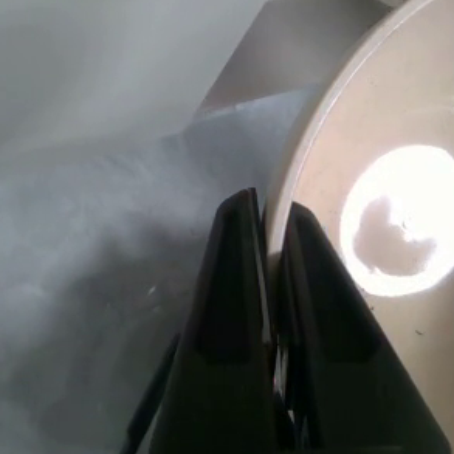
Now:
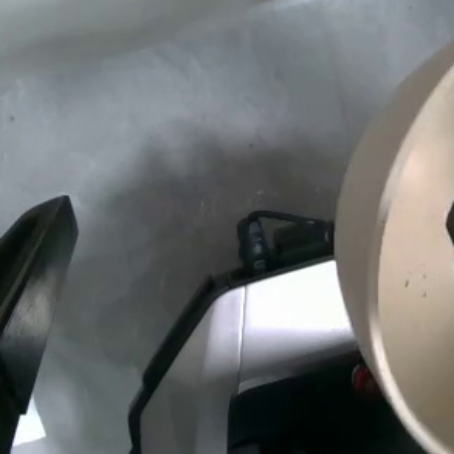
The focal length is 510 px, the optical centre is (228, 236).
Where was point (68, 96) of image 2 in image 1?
[30, 198]
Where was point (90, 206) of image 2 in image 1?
[51, 294]
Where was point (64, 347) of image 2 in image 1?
[32, 433]
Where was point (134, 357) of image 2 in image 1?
[102, 434]
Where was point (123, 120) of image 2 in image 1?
[80, 215]
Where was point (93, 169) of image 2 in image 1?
[54, 260]
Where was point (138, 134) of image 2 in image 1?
[94, 226]
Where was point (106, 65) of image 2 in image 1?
[63, 170]
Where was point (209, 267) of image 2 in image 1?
[164, 340]
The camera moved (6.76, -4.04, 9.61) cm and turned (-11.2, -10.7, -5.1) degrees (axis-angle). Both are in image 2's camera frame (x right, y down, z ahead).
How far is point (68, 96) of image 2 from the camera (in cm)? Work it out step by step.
Same point in image 1: (30, 198)
Lens distortion: small
Without the rotation = (30, 198) rotated by (11.2, 10.7, 5.1) degrees = (137, 86)
Shift in x = 137 - 68 = 69 px
Pixels from centre = 137 - 228 = -91 px
Depth = (focal length · move right - pixels from centre · move ahead) / shift = (510 · 6.76 - (-91) · 9.61) / 69 = (3447.6 - (-874.51)) / 69 = 4322.11 / 69 = 62.6 cm
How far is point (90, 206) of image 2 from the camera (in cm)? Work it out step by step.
Same point in image 1: (51, 294)
Lens distortion: small
Without the rotation = (51, 294) rotated by (11.2, 10.7, 5.1) degrees = (153, 182)
Shift in x = 153 - 90 = 63 px
Pixels from centre = 153 - 228 = -75 px
Depth = (focal length · move right - pixels from centre · move ahead) / shift = (510 · 6.76 - (-75) · 9.61) / 63 = (3447.6 - (-720.75)) / 63 = 4168.35 / 63 = 66.2 cm
